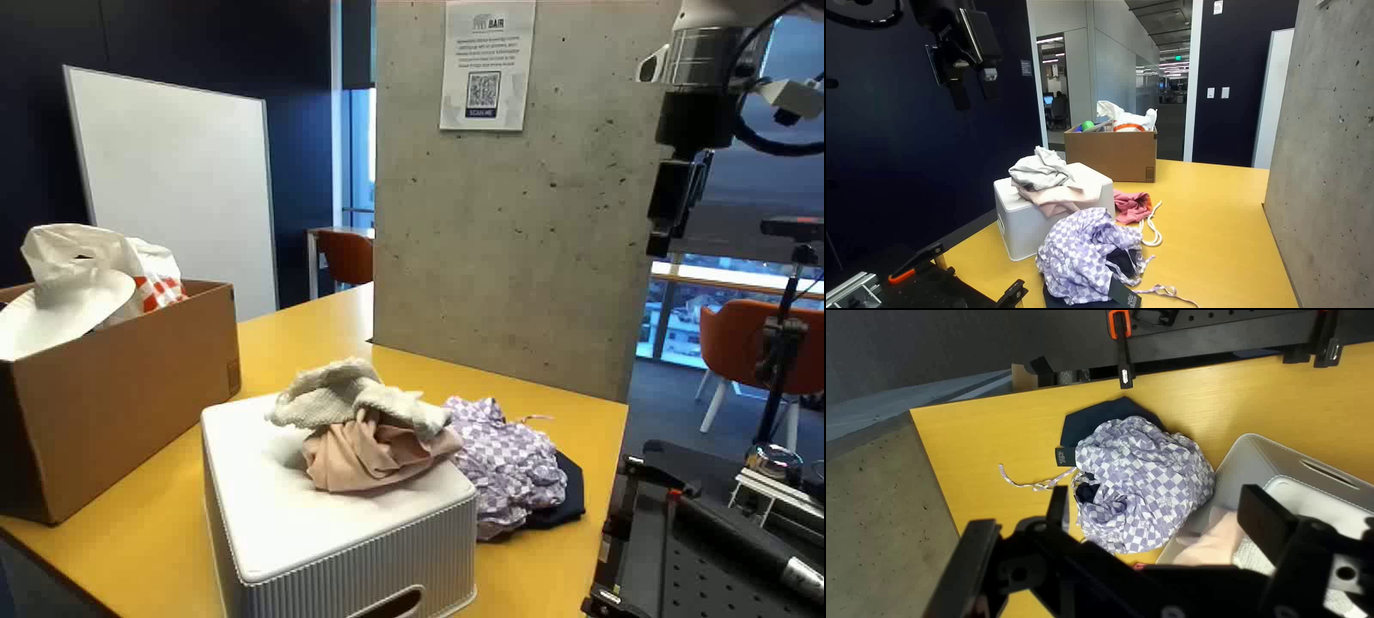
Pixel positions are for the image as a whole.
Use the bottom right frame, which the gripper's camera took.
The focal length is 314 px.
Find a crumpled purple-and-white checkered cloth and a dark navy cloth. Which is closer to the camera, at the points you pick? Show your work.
Crumpled purple-and-white checkered cloth: at (1146, 476), depth ≈ 53.8 cm
Dark navy cloth: at (1095, 417), depth ≈ 60.2 cm
Comparison: 53.8 < 60.2
Closer: crumpled purple-and-white checkered cloth
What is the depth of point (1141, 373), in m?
0.577
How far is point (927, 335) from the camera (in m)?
1.310
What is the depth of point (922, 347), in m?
1.336
